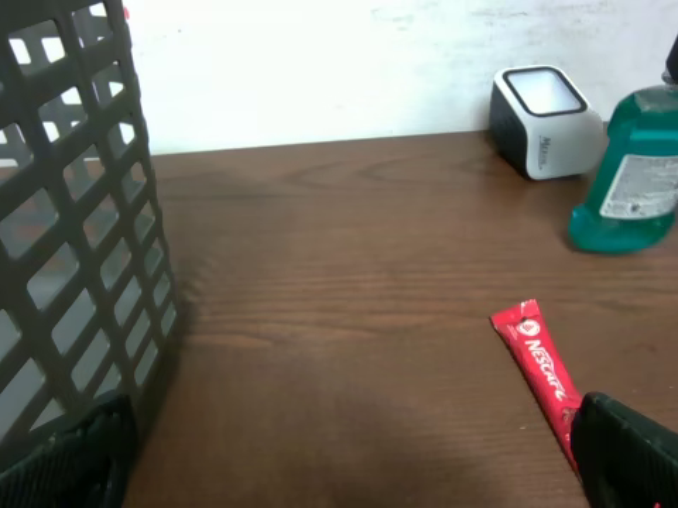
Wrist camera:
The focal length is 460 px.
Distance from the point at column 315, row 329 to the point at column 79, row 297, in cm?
16.8 cm
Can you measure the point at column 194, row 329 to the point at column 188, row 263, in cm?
8.4 cm
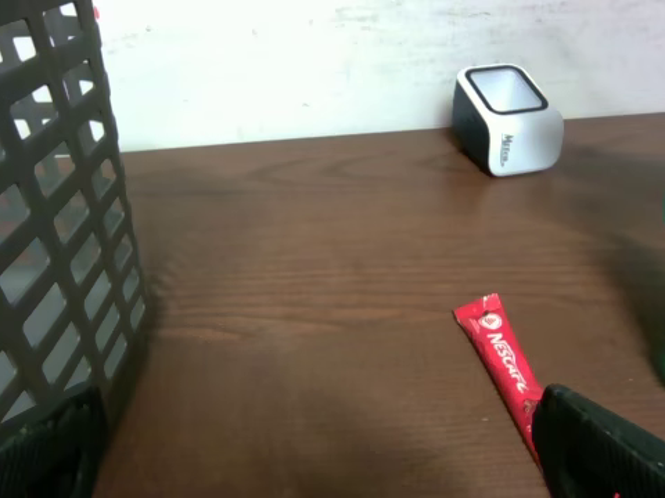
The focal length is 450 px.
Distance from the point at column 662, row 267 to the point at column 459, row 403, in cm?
23.3 cm
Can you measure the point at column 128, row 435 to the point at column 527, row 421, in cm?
23.2 cm
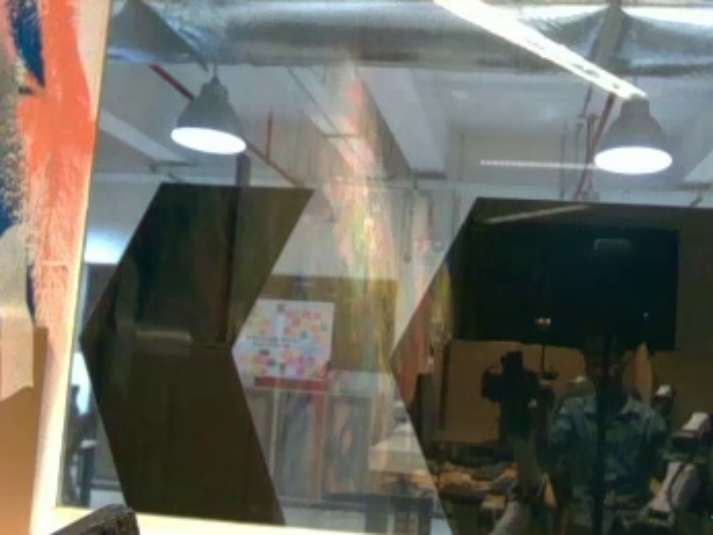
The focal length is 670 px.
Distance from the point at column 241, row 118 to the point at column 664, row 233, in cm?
57.9 cm
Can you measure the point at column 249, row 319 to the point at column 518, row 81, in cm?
47.1 cm
